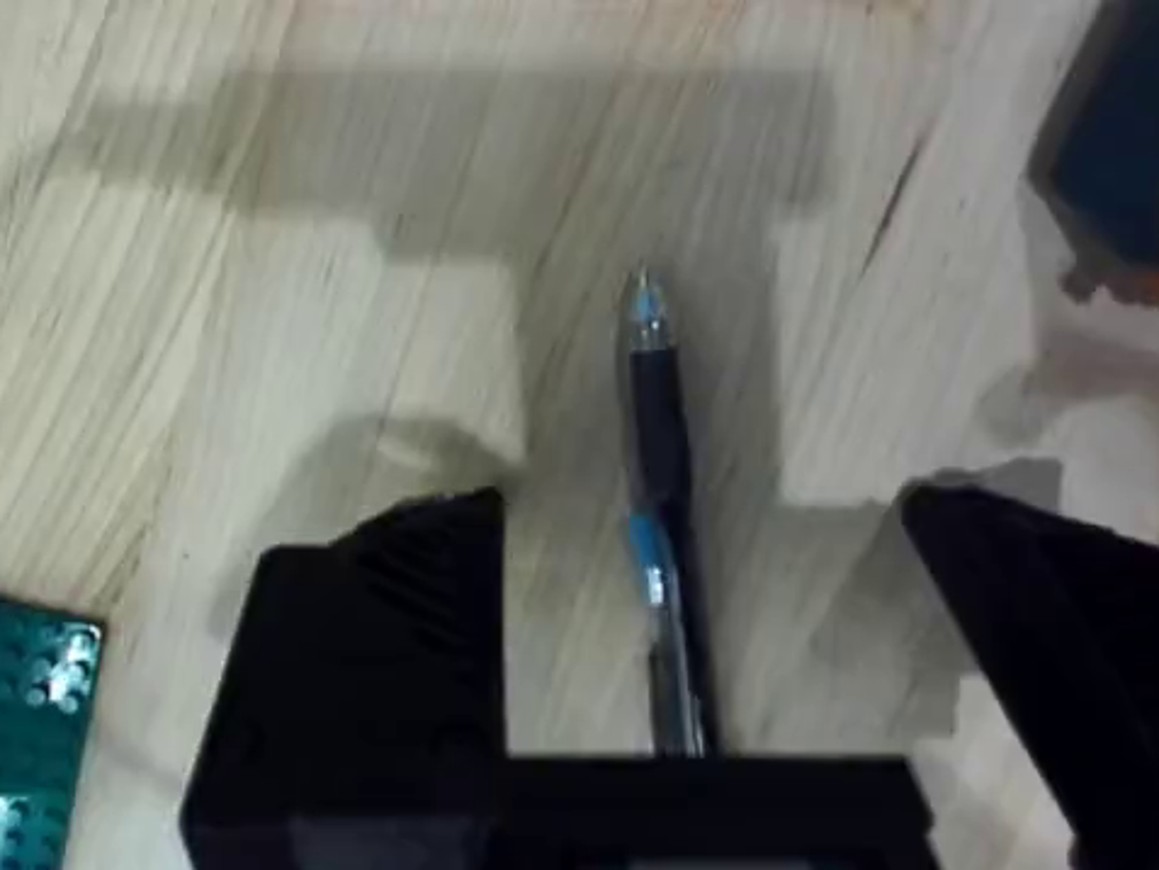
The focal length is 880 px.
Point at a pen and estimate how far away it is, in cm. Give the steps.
Position in the image: (662, 530)
Edge pixels: (631, 516), (692, 509)
Size in pixels = sqrt((692 - 631)^2 + (516 - 509)^2) = 61 px
True size: about 1.4 cm
Distance from the camera = focal length * true size / size in pixels = 880 * 1.4 / 61 = 20.2 cm
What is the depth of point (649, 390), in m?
0.195
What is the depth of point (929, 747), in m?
0.220
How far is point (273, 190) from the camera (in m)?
0.196
